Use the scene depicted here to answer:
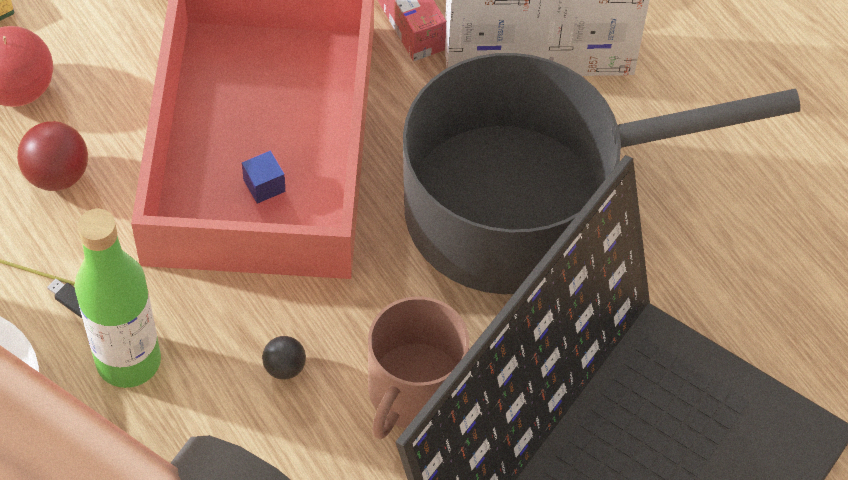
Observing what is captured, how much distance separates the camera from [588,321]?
1624 mm

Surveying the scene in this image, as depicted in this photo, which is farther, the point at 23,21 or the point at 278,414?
the point at 23,21

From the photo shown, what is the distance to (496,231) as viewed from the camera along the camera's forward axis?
164.2cm

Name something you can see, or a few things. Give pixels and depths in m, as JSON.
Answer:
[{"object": "mug", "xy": [411, 355], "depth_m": 1.699}, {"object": "cube", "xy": [263, 177], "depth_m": 1.762}]

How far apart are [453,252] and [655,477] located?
27.5 centimetres

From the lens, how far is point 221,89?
72.96 inches

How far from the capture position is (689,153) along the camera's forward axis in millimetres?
1830

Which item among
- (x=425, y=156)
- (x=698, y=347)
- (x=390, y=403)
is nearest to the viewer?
(x=390, y=403)

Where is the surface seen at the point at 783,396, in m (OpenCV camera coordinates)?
(0.326, 0.142, 1.677)

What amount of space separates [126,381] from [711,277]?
0.556 meters

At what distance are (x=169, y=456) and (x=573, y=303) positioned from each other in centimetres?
38.5

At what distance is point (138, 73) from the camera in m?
1.865

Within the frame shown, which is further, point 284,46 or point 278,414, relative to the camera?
point 284,46

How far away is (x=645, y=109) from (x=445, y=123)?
21.0 cm

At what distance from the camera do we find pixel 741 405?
167.0 centimetres

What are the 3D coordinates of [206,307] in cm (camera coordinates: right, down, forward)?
(-20.3, 6.3, 172.5)

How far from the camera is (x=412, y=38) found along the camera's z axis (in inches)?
72.94

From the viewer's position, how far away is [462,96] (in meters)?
1.781
